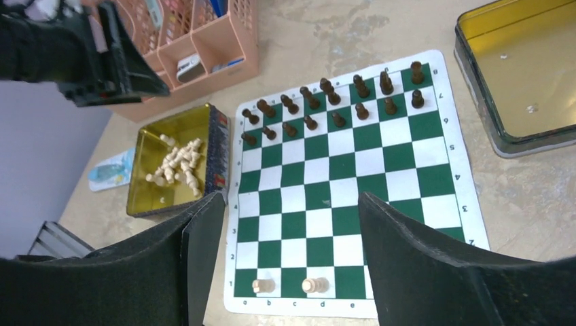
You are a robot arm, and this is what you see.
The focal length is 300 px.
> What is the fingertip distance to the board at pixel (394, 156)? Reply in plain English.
262 millimetres, roughly.
